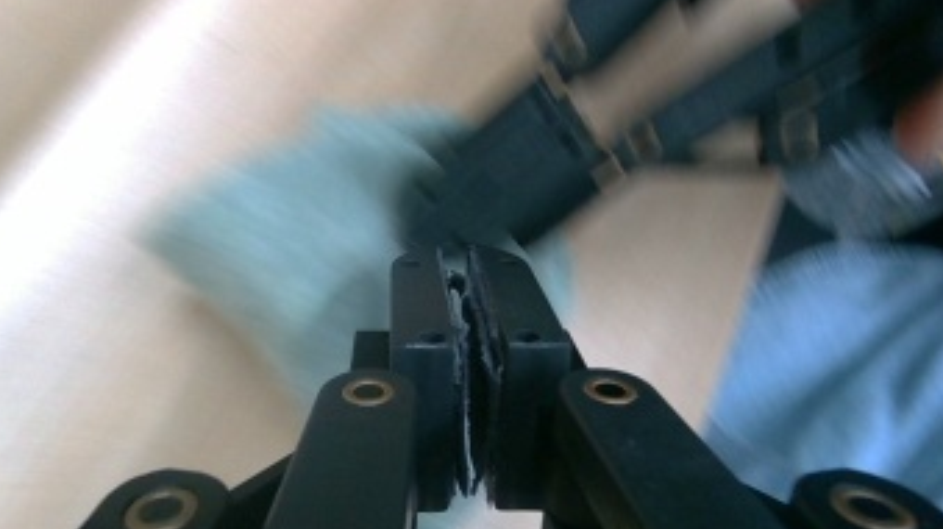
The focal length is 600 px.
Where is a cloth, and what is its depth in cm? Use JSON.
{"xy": [279, 238], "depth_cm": 12.3}
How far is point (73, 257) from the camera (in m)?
0.124
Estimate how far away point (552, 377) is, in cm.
7.8
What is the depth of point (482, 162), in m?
0.108
